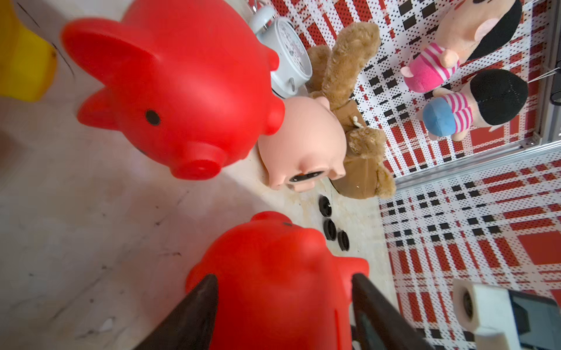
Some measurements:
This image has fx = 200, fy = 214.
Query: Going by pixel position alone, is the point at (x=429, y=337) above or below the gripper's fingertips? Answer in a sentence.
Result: In the photo, the point at (x=429, y=337) is below the gripper's fingertips.
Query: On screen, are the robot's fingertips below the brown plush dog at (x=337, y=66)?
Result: Yes.
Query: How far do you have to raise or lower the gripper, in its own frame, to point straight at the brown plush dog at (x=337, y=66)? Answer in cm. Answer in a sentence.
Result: In the gripper frame, the vertical correction needed to align with the brown plush dog at (x=337, y=66) is 8.9 centimeters up.
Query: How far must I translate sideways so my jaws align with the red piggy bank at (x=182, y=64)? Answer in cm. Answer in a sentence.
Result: To line the gripper up with the red piggy bank at (x=182, y=64), it needs to move 4.9 centimeters left.
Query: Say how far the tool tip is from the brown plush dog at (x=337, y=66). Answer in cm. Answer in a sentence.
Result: Measured at the fingertips, my distance to the brown plush dog is 32.0 centimeters.
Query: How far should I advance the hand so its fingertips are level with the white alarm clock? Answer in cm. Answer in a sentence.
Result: For the fingertips to be even with the white alarm clock, the arm must advance 29.8 centimeters.
